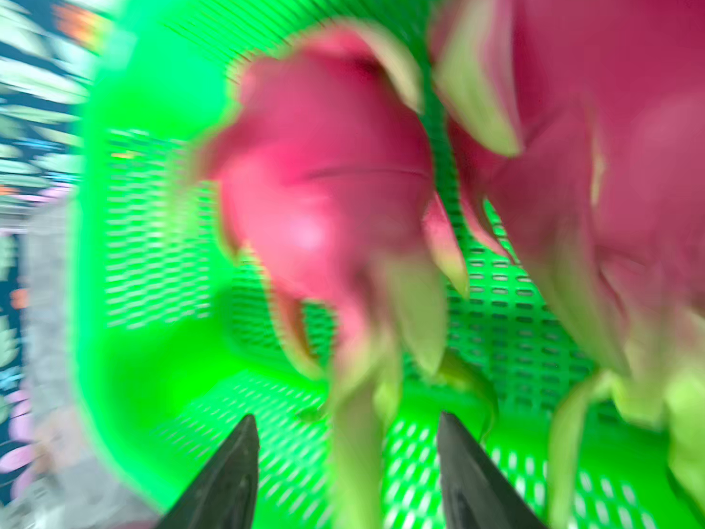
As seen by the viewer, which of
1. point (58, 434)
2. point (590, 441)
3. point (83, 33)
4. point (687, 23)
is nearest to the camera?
point (687, 23)

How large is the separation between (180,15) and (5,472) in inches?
29.05

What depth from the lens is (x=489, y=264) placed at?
0.178m

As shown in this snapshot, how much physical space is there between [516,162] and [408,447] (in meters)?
0.140

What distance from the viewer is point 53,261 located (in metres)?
0.458

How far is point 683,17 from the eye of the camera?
74mm

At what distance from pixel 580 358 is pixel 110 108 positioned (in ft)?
1.036

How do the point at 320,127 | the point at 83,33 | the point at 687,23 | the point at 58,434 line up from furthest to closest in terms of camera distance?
the point at 58,434 → the point at 83,33 → the point at 320,127 → the point at 687,23

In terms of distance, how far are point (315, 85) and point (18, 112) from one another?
1.130ft

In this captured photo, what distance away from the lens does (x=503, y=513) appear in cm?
6.6

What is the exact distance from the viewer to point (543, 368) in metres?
0.169

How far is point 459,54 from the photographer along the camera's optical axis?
0.314ft

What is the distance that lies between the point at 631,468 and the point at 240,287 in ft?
0.837

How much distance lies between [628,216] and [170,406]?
0.832 ft

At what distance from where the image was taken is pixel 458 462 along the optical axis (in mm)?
89

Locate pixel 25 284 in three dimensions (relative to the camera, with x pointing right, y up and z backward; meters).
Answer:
(-0.539, -0.030, -0.504)

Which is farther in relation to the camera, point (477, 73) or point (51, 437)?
point (51, 437)

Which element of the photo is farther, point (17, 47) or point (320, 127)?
point (17, 47)

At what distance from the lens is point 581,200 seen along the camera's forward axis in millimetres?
88

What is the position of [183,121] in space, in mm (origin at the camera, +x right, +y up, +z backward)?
(-134, 106, -243)

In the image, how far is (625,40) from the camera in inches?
3.14

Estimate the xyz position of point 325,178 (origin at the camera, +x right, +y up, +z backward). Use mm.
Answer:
(-10, 28, -110)

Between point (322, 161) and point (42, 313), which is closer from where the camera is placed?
point (322, 161)
